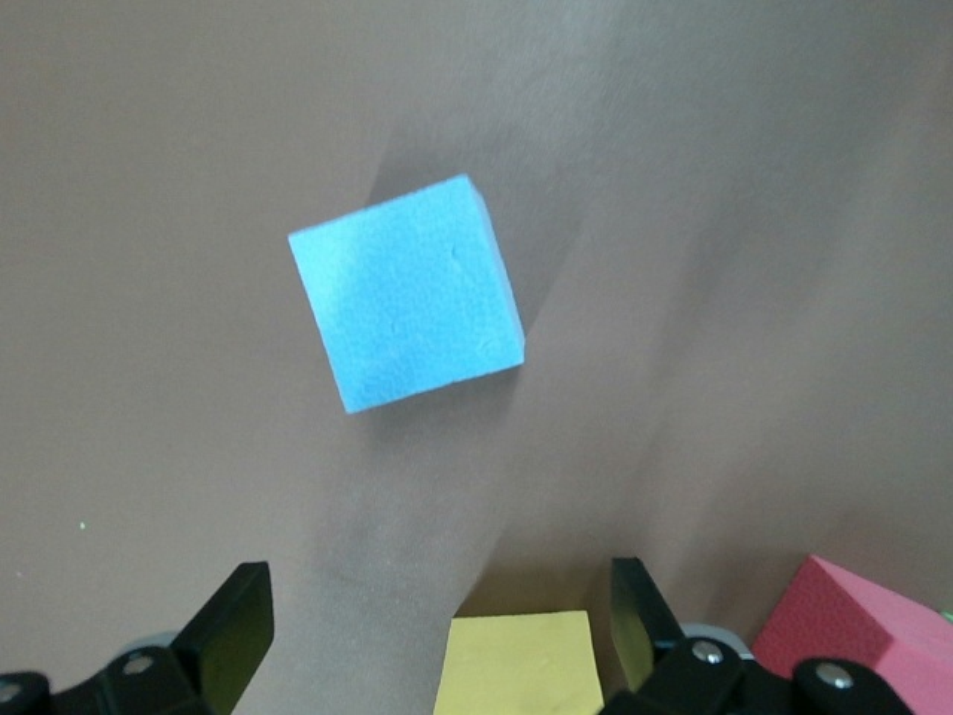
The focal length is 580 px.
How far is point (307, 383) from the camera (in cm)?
24.8
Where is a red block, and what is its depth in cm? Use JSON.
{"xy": [831, 614], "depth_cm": 20.9}
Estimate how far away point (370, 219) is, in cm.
17.6
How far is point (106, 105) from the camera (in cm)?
23.8
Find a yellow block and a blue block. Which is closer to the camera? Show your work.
Yellow block: pixel (508, 663), depth ≈ 22.2 cm
Blue block: pixel (405, 282), depth ≈ 17.8 cm
Depths: 17.8 < 22.2
Answer: blue block
